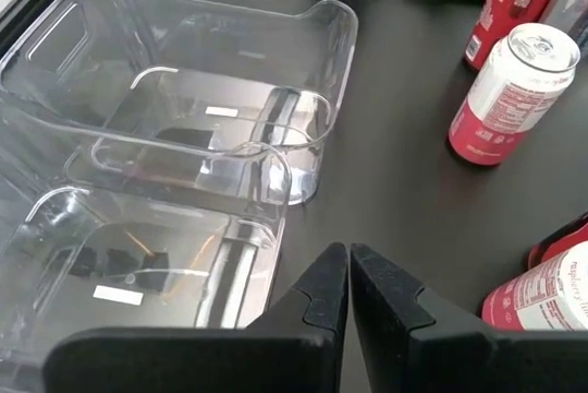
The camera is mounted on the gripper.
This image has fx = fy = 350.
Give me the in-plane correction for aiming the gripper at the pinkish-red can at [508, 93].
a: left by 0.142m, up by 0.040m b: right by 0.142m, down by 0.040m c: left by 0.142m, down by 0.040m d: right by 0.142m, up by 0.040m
d

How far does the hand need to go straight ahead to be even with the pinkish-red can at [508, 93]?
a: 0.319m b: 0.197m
b

